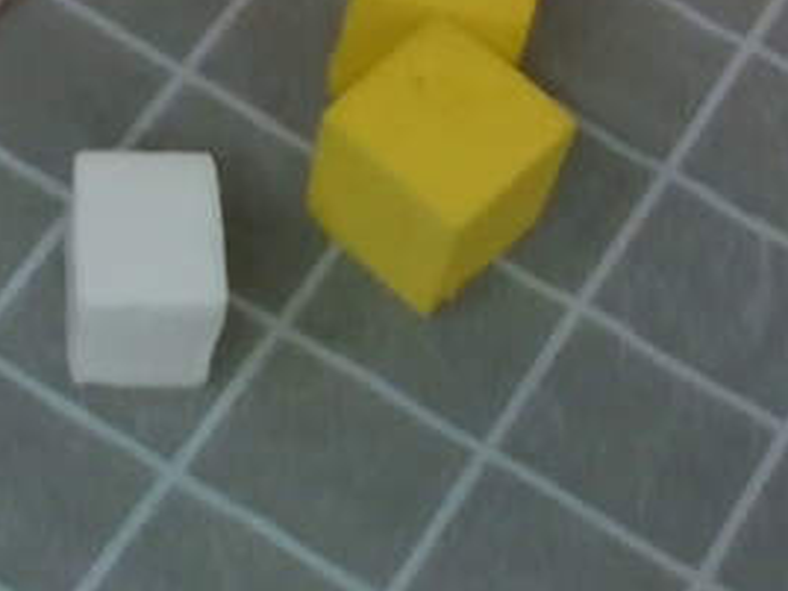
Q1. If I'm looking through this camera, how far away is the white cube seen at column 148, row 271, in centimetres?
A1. Close to 32.5 centimetres.

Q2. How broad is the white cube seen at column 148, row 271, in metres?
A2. Looks like 0.028 metres.

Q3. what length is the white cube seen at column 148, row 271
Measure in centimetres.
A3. Somewhere around 4.5 centimetres.

